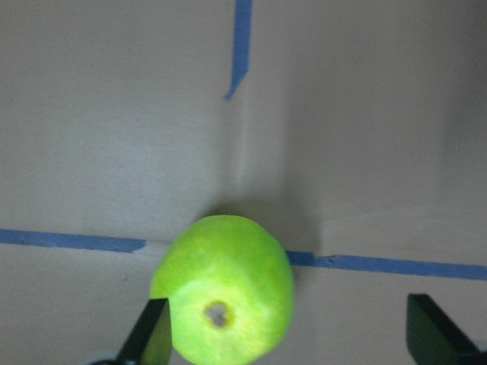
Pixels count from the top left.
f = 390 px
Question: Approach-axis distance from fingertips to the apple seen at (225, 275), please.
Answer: Around 2.9 centimeters.

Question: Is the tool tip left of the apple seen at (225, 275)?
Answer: No.

